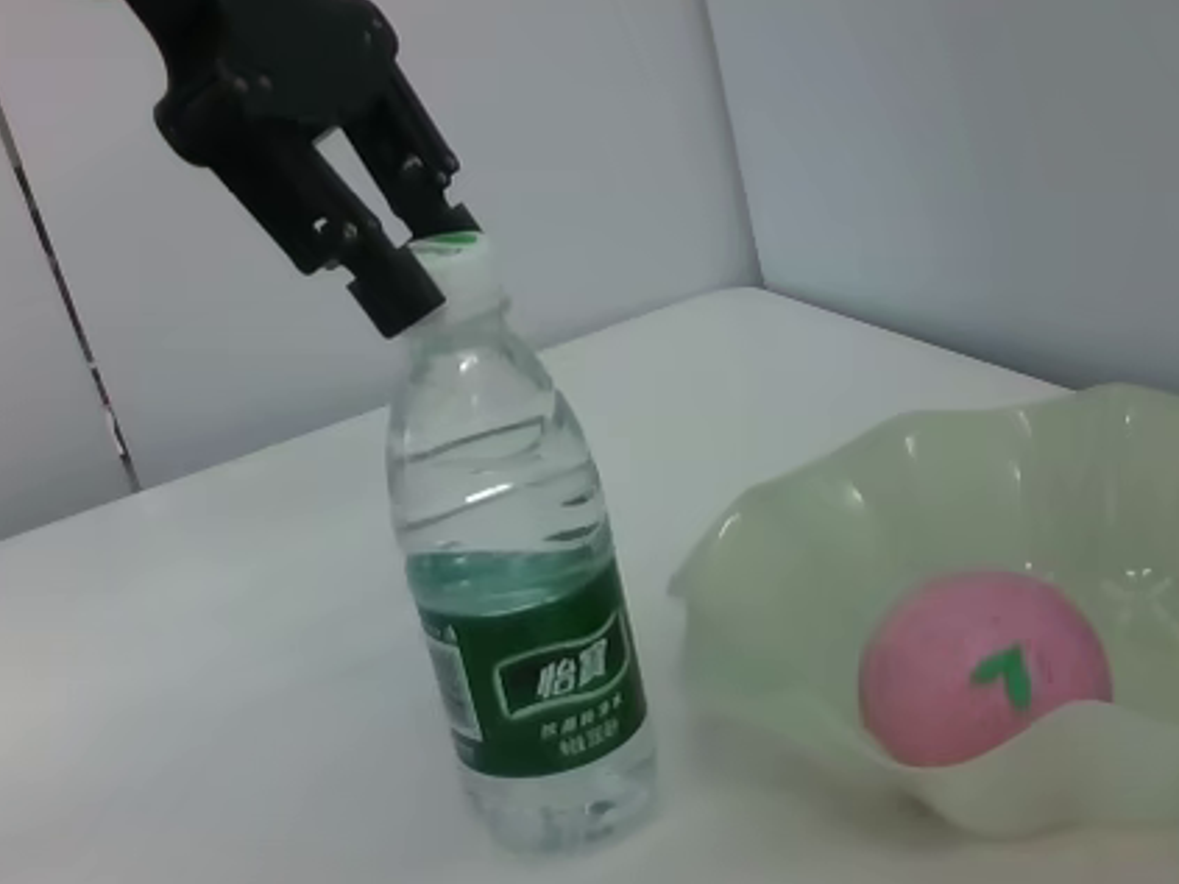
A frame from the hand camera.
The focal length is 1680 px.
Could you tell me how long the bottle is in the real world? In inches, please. About 6.9 inches.
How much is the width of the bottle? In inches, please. About 2.2 inches.
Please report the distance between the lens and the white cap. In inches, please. About 17.0 inches.
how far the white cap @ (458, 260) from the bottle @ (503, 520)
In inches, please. About 2.7 inches.
